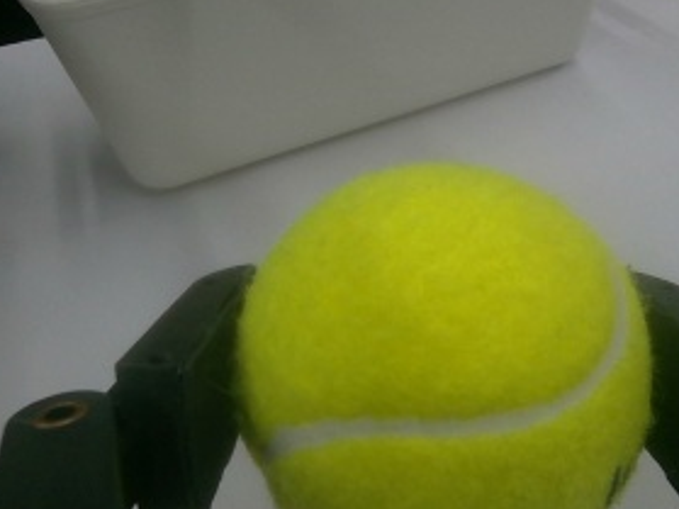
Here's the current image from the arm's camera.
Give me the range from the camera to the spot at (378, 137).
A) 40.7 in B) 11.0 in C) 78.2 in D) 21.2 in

B

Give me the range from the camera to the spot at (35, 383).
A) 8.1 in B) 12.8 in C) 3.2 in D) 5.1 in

A

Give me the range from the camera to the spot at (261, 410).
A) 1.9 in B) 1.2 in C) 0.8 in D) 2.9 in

D

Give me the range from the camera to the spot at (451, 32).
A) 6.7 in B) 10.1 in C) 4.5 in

B

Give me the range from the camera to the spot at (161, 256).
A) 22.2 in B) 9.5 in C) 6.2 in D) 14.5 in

B

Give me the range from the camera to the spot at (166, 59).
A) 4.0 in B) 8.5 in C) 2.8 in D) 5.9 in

B

